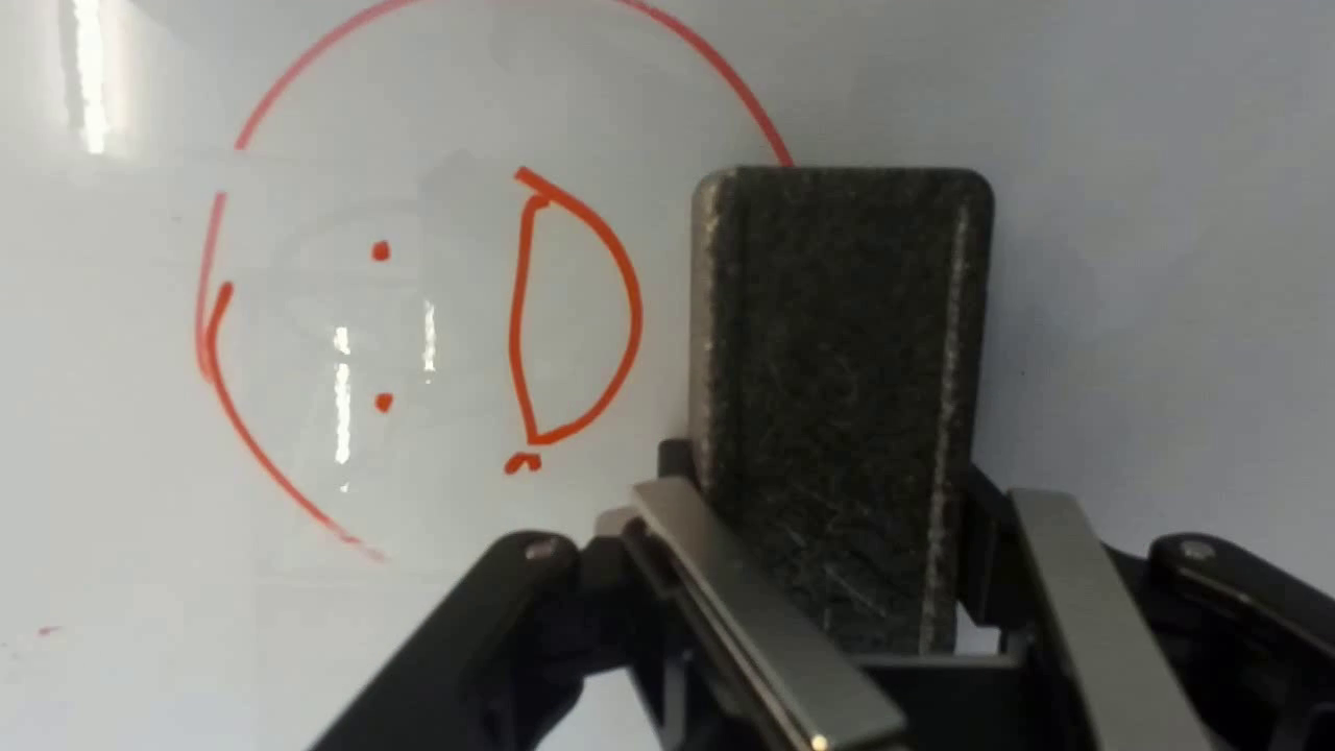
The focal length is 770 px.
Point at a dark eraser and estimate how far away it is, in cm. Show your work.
Location: (841, 251)
Opposite edges: (690, 403), (973, 412)
Span in pixels = √((973 - 690)² + (412 - 403)²) = 283 px
Actual span ≈ 4.9 cm
Depth = focal length × actual span / span in pixels = 770 × 4.9 / 283 = 13.3 cm
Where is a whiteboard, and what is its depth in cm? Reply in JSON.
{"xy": [349, 191], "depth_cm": 14.9}
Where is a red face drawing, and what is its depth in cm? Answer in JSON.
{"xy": [442, 300], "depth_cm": 15.5}
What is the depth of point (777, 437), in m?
0.13
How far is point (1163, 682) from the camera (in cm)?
8.1
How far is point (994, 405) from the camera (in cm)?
17.0
